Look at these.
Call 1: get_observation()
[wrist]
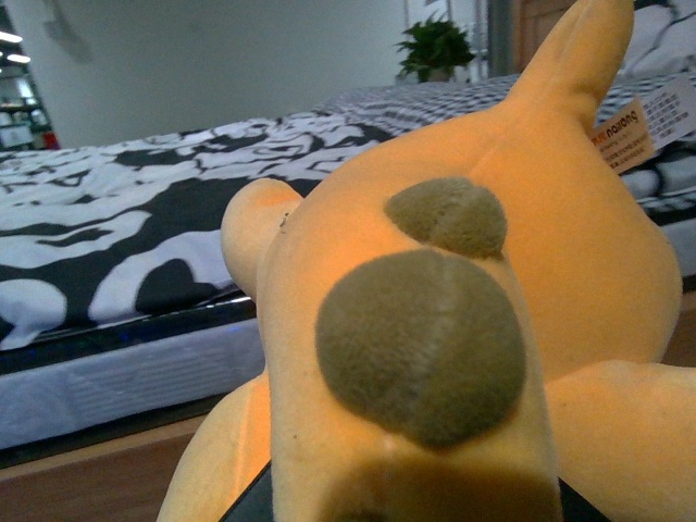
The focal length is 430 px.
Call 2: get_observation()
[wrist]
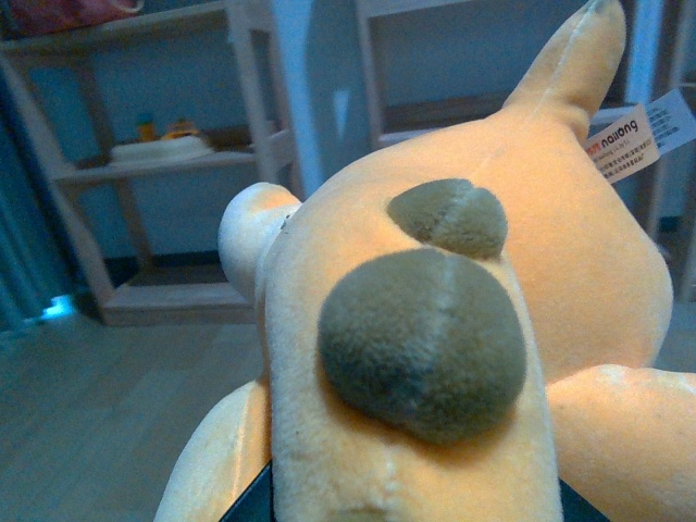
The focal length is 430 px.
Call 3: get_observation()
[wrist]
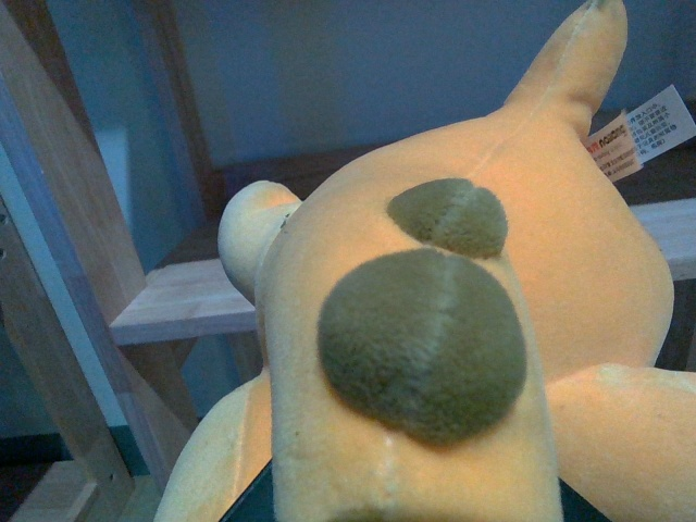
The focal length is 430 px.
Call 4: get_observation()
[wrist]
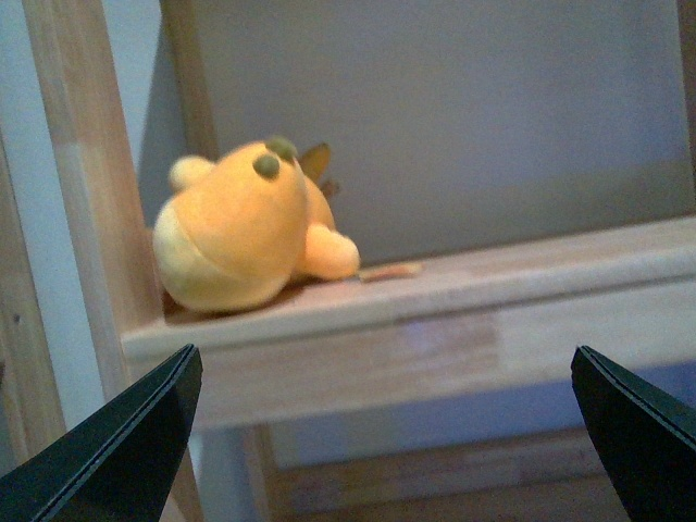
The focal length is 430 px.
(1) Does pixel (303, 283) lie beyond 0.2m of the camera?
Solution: yes
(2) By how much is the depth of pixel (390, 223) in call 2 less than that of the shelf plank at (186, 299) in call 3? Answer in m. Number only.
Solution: 0.258
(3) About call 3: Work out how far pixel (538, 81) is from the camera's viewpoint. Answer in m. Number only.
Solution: 0.151
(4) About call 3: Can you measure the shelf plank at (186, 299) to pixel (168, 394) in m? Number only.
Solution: 0.101
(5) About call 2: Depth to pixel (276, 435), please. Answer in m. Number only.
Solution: 0.070
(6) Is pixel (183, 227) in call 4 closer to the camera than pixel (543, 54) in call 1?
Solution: no
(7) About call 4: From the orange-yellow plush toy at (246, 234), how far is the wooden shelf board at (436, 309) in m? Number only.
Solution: 0.131
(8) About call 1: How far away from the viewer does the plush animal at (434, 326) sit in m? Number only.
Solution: 0.056
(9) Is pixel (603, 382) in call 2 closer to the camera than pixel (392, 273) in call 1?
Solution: no
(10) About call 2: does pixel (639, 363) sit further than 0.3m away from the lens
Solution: no
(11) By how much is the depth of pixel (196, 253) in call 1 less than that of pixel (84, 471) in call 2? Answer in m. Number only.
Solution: 0.519
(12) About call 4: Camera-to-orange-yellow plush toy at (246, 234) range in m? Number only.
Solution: 0.277
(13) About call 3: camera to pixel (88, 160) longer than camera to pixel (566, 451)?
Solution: yes
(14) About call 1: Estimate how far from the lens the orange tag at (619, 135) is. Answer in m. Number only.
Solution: 0.163
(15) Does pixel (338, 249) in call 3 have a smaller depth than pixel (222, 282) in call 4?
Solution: yes
